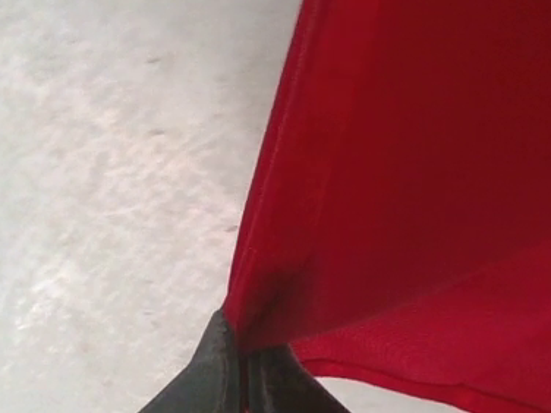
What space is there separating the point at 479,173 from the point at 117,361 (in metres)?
0.135

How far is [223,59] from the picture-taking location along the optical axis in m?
0.167

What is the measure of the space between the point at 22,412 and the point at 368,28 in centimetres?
18.9

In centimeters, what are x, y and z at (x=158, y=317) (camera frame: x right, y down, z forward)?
(-3.9, 3.7, 20.7)

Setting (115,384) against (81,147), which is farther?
(115,384)

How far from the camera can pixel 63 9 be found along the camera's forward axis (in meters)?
0.166

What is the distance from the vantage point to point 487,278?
0.181 m

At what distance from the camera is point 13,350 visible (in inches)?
8.70

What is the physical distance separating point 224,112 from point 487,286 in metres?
0.089

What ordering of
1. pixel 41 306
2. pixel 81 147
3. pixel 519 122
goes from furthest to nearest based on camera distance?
pixel 41 306 → pixel 81 147 → pixel 519 122

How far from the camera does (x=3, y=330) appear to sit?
21.7 centimetres

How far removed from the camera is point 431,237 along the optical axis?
176 mm

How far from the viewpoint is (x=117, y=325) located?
0.211 meters

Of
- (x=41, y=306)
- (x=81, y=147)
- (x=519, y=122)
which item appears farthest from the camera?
(x=41, y=306)

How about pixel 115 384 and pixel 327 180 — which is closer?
pixel 327 180

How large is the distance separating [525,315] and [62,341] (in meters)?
0.152

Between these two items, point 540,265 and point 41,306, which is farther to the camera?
point 41,306

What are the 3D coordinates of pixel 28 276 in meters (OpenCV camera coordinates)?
(-0.082, 0.023, 0.205)

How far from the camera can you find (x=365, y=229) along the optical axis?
0.575 feet

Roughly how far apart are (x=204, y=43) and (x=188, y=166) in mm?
35

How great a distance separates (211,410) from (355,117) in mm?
100

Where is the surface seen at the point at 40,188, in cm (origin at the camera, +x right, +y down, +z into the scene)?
(-7.2, -0.5, 19.0)

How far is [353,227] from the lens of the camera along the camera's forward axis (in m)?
0.175
